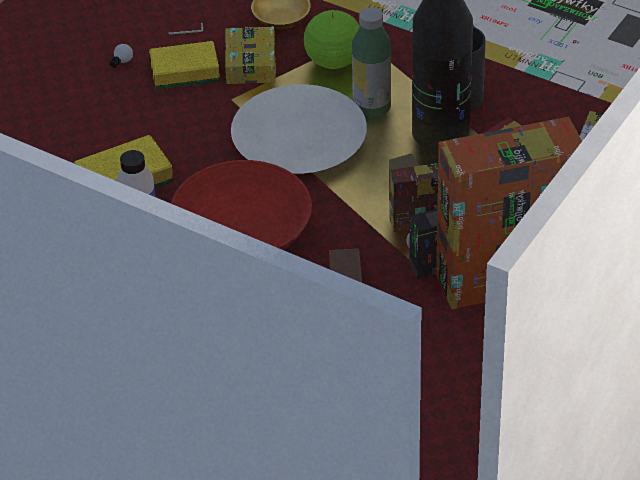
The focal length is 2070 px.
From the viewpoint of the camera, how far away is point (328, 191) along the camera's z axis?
2661mm

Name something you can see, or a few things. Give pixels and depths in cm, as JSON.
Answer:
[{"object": "box", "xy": [250, 55], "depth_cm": 281.6}, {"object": "bottle", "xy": [371, 64], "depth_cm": 270.1}]

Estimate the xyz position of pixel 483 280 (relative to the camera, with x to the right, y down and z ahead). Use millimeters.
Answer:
(196, 49, 2483)

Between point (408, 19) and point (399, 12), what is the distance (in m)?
0.03

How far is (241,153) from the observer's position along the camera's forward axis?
2.69m

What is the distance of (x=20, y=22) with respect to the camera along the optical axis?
293.1 centimetres

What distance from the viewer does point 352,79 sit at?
2750mm

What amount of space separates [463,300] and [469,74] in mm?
323

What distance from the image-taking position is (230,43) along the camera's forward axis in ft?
9.30

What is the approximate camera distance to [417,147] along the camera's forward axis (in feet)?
8.92

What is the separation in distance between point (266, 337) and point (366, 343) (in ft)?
0.40

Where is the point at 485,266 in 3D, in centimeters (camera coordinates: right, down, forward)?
(19.7, 3.2, 246.8)

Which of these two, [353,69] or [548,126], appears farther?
[353,69]

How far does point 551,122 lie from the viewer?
7.925 feet

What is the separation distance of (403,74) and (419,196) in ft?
1.02

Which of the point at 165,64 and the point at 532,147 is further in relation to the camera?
the point at 165,64

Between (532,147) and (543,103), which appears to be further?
(543,103)

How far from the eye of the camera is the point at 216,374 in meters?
2.03
